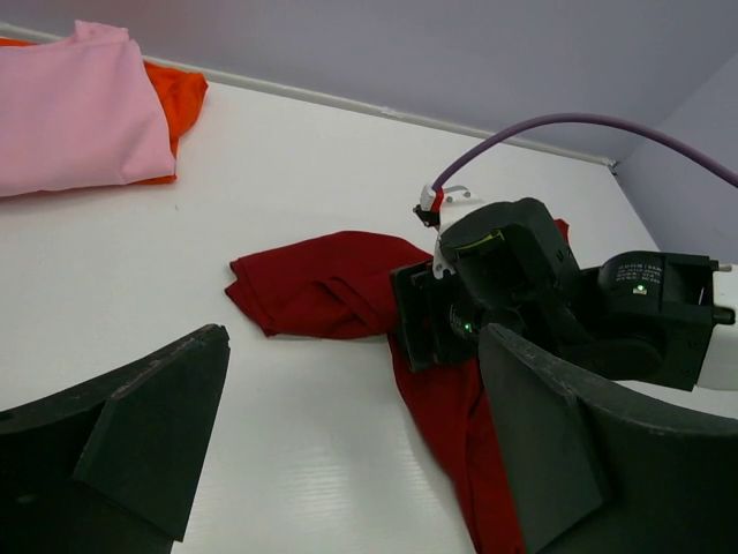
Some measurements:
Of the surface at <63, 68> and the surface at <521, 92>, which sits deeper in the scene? The surface at <521, 92>
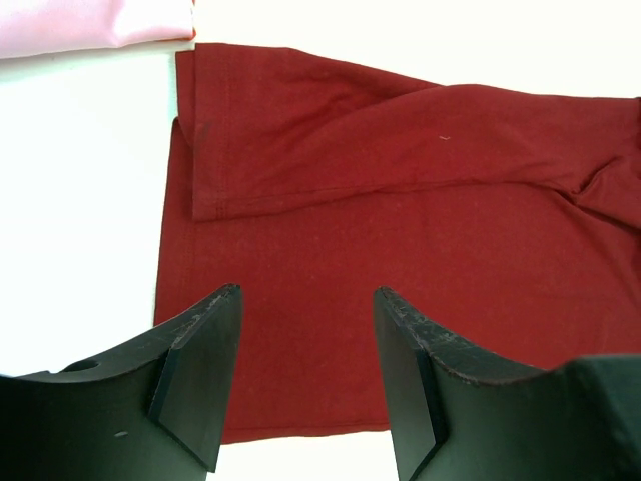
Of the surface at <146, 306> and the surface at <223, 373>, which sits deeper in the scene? The surface at <146, 306>
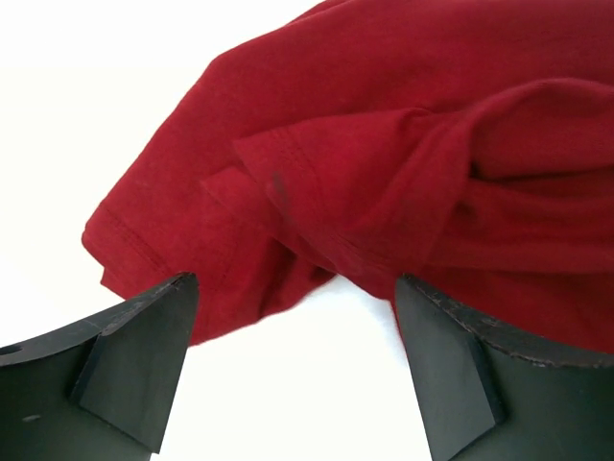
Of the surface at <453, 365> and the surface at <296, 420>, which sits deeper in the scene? The surface at <296, 420>
